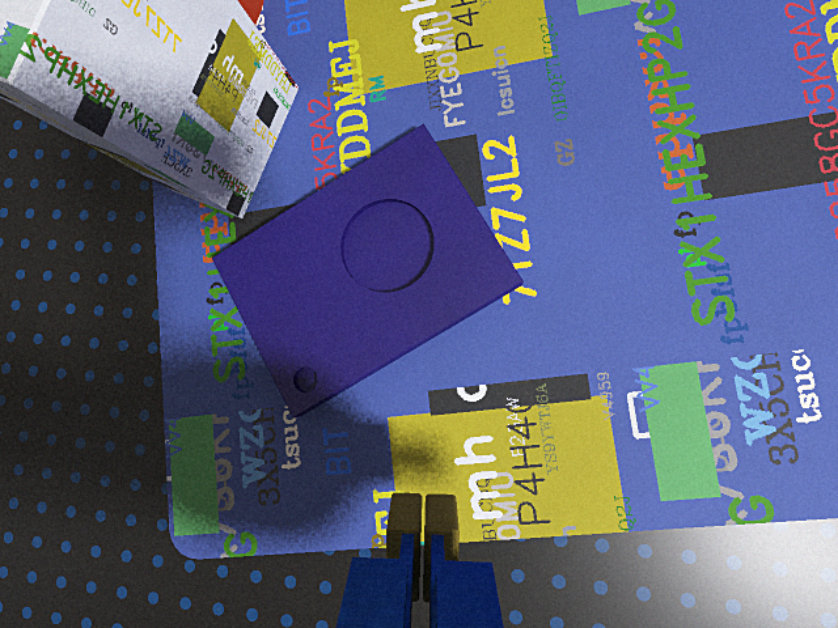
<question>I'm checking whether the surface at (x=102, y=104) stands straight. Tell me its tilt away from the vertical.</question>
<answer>0 deg.</answer>
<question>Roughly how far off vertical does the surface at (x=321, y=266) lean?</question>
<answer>90 deg.</answer>
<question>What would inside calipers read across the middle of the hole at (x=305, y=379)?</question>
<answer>1 centimeter.</answer>
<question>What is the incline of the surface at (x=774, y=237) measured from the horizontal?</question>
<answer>0 deg.</answer>
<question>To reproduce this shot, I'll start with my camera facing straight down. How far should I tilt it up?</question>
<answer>11 deg.</answer>
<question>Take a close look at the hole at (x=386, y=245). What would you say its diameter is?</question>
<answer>4 centimeters.</answer>
